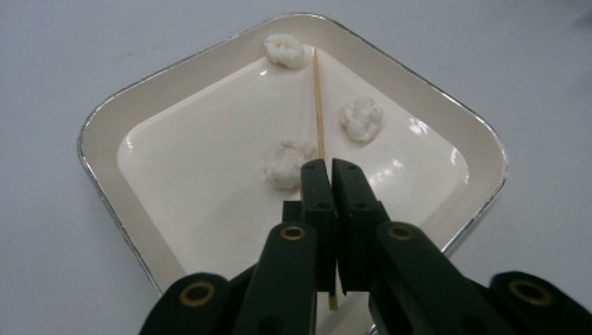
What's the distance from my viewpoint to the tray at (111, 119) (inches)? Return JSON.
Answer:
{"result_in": 5.7}
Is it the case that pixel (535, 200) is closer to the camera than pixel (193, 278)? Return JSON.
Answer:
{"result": false}
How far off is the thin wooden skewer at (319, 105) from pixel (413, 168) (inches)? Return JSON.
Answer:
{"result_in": 2.3}
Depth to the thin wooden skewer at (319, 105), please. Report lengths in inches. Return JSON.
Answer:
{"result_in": 6.5}
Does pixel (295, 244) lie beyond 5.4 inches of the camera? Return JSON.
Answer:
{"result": false}
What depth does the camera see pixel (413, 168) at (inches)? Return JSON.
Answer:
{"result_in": 5.7}
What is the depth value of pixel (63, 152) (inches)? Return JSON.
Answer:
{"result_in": 5.9}
